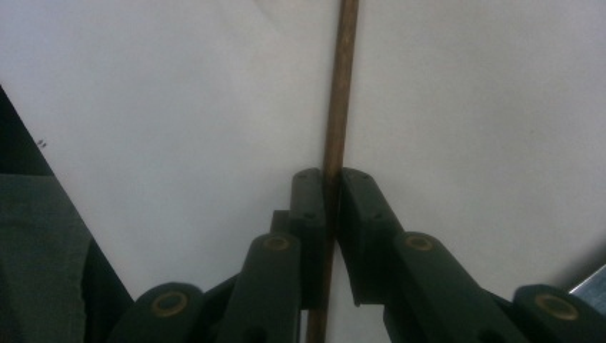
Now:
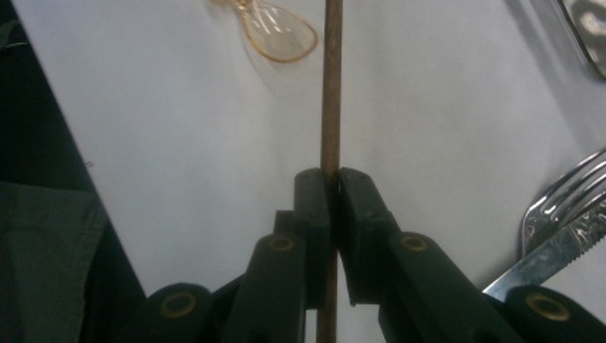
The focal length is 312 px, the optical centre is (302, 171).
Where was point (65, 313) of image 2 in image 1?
[64, 315]
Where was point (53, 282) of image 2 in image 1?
[46, 282]
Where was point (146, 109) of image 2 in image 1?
[103, 64]
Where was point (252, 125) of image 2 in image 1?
[245, 72]
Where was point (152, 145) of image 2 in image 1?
[117, 111]
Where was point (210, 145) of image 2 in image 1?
[192, 104]
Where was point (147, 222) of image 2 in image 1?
[124, 212]
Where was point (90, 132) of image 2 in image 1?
[36, 101]
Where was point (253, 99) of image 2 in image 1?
[243, 36]
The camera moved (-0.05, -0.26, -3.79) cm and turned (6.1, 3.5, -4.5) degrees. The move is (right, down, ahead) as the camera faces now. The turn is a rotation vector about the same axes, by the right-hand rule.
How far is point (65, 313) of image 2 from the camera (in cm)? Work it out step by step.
Same point in image 1: (64, 315)
Lens distortion: small
With the camera's turn undone = (64, 315) rotated by (-6.1, -3.5, 4.5) degrees = (4, 344)
Disparity in x = 4 − 65 = -61 px
Pixels from centre = 4 − 302 = -298 px
Depth = (focal length × move right − pixels from centre × move ahead) ÷ disparity = (312 × (-0.05) − (-298) × (-3.79)) ÷ (-61) = (-15.6 − 1129.42) ÷ (-61) = -1145.02 ÷ (-61) = 18.8 cm
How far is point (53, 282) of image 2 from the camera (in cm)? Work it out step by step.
Same point in image 1: (46, 282)
Lens distortion: small
With the camera's turn undone = (46, 282) rotated by (-6.1, -3.5, 4.5) degrees = (-10, 305)
Disparity in x = -10 − 53 = -63 px
Pixels from centre = -10 − 302 = -312 px
Depth = (focal length × move right − pixels from centre × move ahead) ÷ disparity = (312 × (-0.05) − (-312) × (-3.79)) ÷ (-63) = (-15.6 − 1182.48) ÷ (-63) = -1198.08 ÷ (-63) = 19.0 cm
